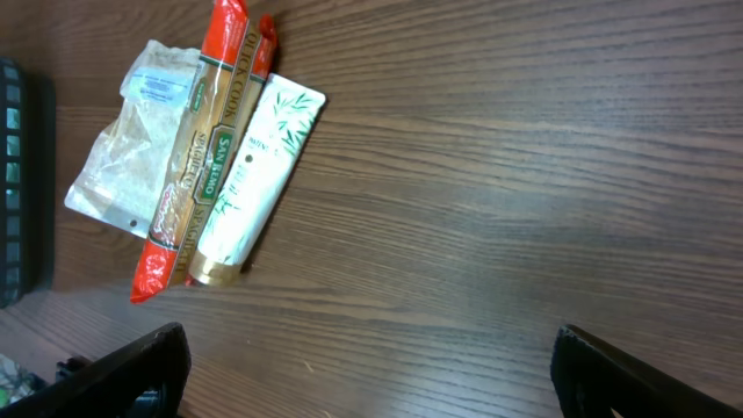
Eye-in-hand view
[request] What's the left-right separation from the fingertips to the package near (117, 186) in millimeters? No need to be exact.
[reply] 289 millimetres to the left.
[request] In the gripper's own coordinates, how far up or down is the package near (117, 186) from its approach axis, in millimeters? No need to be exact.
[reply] 85 millimetres down.
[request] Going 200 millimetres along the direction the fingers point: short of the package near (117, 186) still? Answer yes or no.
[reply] Yes.
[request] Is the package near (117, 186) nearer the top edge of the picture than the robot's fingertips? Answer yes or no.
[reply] Yes.
